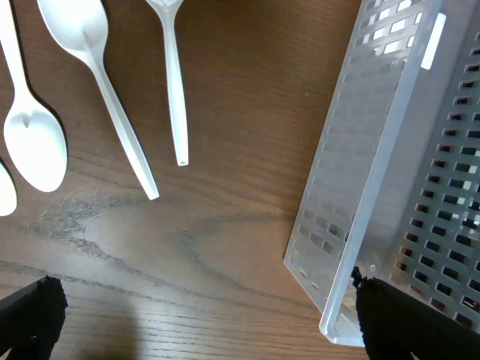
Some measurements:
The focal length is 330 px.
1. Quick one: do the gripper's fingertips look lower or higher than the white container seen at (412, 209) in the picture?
lower
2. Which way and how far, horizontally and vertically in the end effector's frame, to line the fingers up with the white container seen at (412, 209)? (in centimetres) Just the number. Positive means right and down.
(+18.4, +7.8)
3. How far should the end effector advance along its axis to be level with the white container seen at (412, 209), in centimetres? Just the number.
17.8
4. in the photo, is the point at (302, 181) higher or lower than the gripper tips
higher
